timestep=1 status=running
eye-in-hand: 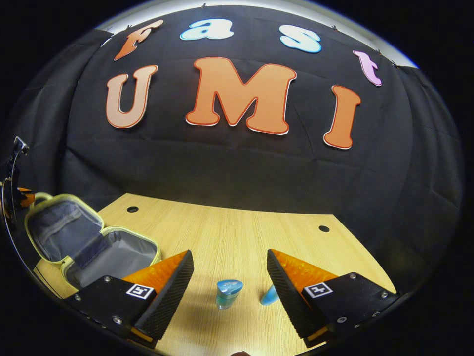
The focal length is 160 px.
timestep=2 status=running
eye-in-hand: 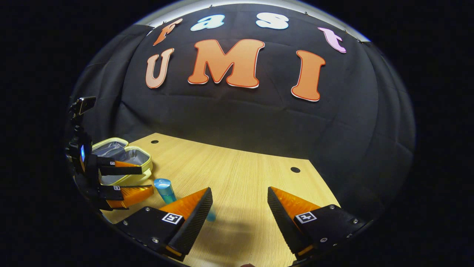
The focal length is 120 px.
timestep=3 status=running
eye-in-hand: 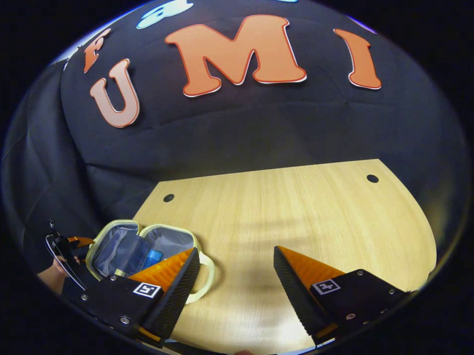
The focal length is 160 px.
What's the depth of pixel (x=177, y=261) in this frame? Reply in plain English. 0.109m from the camera.
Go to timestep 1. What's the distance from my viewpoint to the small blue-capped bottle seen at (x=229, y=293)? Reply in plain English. 0.183m, roughly.
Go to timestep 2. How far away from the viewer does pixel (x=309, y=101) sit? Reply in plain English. 0.469m, roughly.
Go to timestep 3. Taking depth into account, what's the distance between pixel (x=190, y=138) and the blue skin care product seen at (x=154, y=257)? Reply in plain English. 0.450m
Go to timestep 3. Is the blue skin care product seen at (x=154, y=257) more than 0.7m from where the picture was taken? no
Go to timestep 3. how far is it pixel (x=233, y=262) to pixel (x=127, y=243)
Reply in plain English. About 0.350m, straight-line.
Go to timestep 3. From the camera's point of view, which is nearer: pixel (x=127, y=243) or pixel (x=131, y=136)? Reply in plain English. Pixel (x=127, y=243) is nearer the lens.
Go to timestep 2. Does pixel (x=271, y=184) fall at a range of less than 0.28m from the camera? no
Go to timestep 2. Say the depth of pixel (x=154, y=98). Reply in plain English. Approximately 0.576m.
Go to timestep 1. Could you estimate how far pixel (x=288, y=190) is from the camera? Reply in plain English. Pixel (x=288, y=190) sits about 0.627m away.
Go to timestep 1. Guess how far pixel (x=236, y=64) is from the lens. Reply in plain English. Depth: 0.409m.
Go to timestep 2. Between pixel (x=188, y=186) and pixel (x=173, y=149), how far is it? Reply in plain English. I'd say 0.305m.
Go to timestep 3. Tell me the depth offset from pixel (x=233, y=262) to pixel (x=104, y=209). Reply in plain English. 0.313m.
